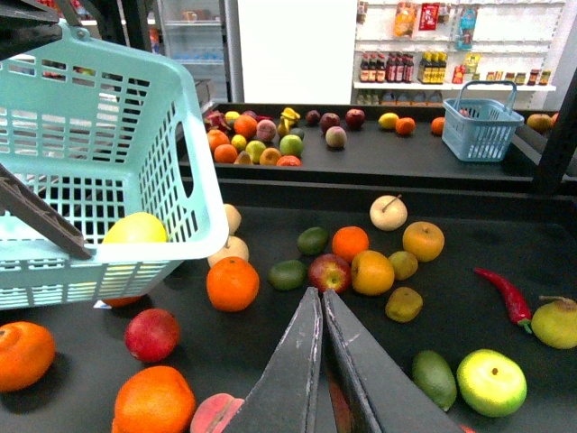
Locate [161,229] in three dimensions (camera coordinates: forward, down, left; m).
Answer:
(0.422, 0.010, 0.149)

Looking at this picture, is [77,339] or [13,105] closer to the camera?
[13,105]

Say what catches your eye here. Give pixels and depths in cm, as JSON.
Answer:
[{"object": "green apple", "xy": [491, 382], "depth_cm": 48.0}, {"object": "red chilli", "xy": [505, 292], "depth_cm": 67.7}, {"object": "red apple", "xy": [329, 271], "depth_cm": 66.9}, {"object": "small blue basket", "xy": [478, 131], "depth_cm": 134.1}, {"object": "lemon", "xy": [136, 228], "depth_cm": 40.8}]

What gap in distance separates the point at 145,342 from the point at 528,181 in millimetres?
1058

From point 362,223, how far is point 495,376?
0.50 metres

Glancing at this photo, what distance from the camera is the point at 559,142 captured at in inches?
34.63

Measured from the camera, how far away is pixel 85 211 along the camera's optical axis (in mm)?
505

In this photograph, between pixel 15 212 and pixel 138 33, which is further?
pixel 138 33

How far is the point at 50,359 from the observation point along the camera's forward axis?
1.777 ft

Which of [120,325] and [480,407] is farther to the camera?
[120,325]

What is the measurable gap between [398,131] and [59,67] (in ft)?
5.06

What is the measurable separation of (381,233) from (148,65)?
647 mm

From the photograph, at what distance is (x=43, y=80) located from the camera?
414 mm

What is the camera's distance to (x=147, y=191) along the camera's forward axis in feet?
1.68

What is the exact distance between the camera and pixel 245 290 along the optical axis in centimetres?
63.1

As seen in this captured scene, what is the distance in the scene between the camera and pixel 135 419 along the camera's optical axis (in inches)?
16.67

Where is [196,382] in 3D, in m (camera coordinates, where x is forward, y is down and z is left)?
(0.544, 0.245, 0.141)

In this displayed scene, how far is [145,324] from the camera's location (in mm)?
546
